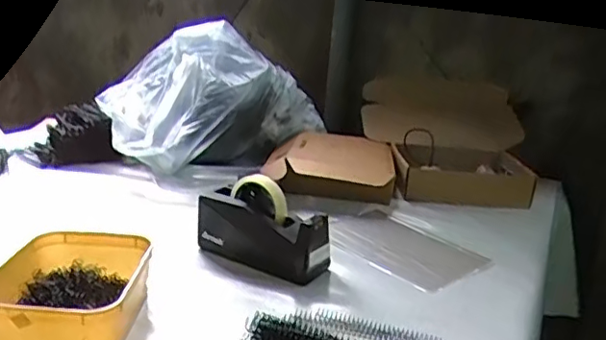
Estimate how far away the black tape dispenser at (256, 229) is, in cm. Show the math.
Endpoints: (198, 199), (329, 248)
Real size ≈ 21.2 cm
Size in pixels = √((329 − 198)² + (248 − 199)²) = 140 px
Focal length ≈ 570 px
Distance from the camera = focal length × real size / size in pixels = 570 × 21.2 / 140 = 86.3 cm
